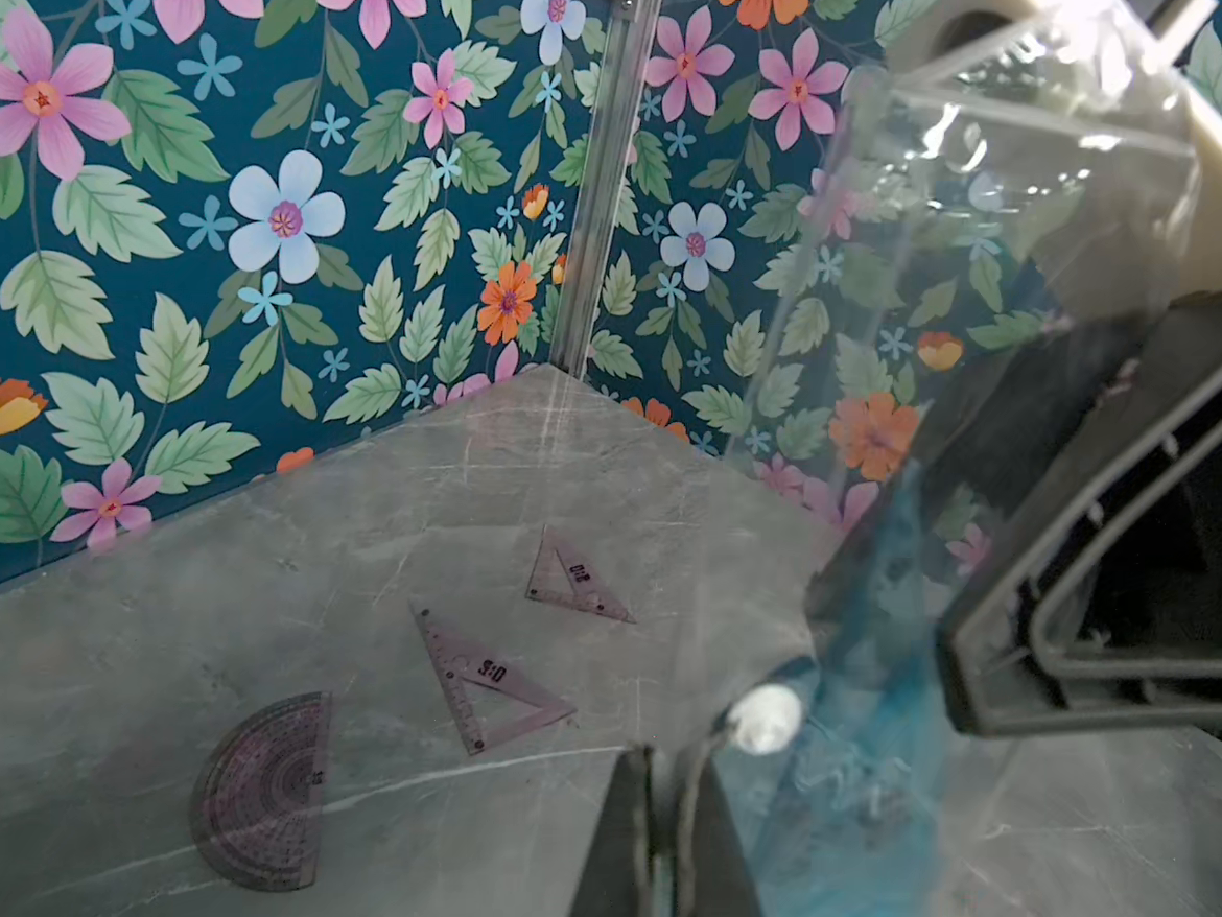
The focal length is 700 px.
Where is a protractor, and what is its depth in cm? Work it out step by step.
Pixel: (264, 796)
Opposite edges: (250, 888), (264, 707)
Span in the image = sqrt((264 - 250)^2 + (888 - 707)^2) = 182 px
True span: about 8.6 cm
Depth = focal length * true span / span in the image = 700 * 8.6 / 182 = 33.1 cm
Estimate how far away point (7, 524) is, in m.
0.414
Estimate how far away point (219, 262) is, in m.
0.465
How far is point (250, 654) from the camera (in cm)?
41.1
